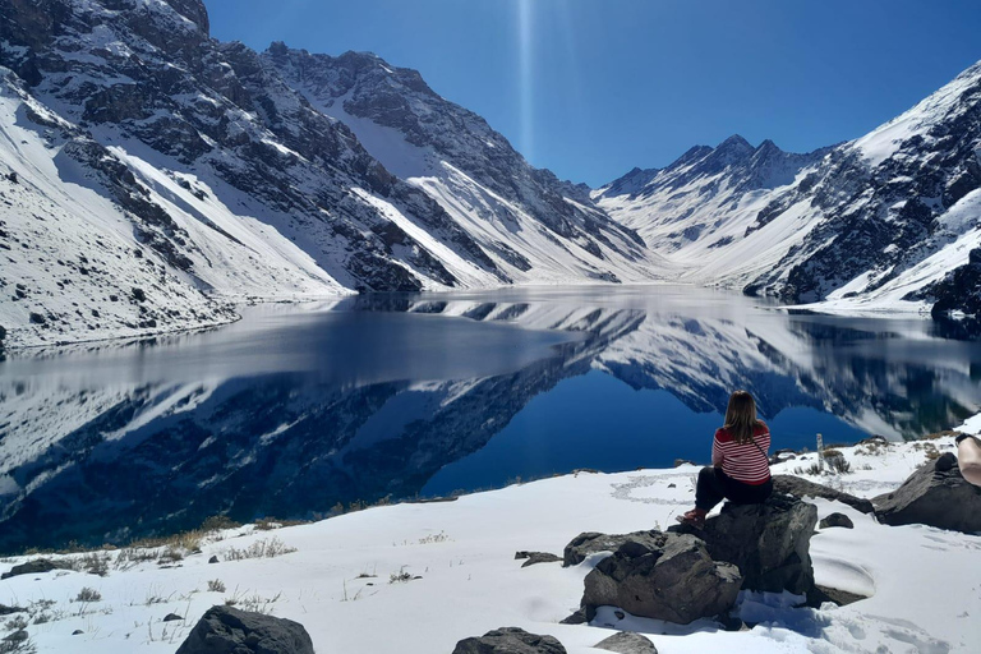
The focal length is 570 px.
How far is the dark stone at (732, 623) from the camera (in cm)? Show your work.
Edge pixels: (715, 619), (750, 629)
Real size ≈ 39.7 cm
Size in the image = sqrt((750 - 715)^2 + (629 - 619)^2) = 36 px
Distance = focal length * real size / size in the image = 570 * 39.7 / 36 = 628.6 cm
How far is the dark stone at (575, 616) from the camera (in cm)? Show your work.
Edge pixels: (559, 622), (592, 606)
Real size ≈ 41.7 cm
Size in the image = sqrt((592 - 559)^2 + (622 - 606)^2) = 37 px
Distance = focal length * real size / size in the image = 570 * 41.7 / 37 = 642.4 cm
